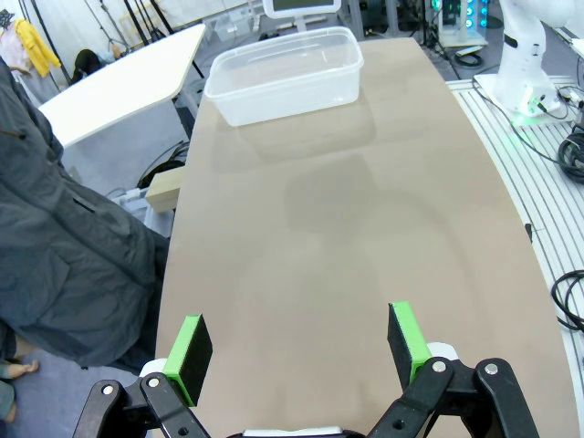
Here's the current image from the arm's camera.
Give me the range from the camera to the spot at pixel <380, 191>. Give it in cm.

Somewhere near 53.5cm.

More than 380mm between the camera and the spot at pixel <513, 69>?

yes

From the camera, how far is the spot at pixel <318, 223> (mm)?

I'd say 529mm.

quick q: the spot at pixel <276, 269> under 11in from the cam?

no

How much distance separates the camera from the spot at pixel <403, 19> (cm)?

Roughly 222.6cm.

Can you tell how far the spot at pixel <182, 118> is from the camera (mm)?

The spot at pixel <182, 118> sits about 1718mm away.

